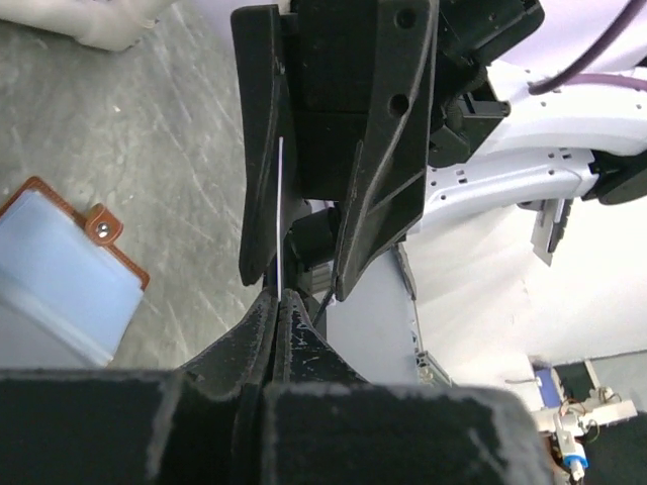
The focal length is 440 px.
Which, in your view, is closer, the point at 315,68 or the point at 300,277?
the point at 315,68

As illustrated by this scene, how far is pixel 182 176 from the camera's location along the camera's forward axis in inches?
15.91

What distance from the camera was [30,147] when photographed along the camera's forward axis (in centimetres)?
27.1

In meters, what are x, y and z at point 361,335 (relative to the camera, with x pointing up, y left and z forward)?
(-0.143, -0.057, 0.670)

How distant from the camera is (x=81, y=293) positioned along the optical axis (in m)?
0.255

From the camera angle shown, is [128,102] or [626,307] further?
[626,307]

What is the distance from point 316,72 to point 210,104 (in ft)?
1.075

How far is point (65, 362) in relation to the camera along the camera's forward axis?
0.230 m

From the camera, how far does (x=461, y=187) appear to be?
1.498ft

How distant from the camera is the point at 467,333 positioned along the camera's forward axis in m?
1.744

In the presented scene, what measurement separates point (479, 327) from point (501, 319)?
8.8cm

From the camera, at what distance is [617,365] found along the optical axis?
231.9 cm

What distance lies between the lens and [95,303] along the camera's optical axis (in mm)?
262

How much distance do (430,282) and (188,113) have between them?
1110 millimetres

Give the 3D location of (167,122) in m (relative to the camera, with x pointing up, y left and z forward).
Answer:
(0.115, 0.150, 0.410)

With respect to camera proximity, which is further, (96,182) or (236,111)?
(236,111)

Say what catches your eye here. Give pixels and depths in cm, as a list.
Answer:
- card (280, 202): 19.6 cm

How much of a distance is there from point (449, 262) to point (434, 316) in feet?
1.131
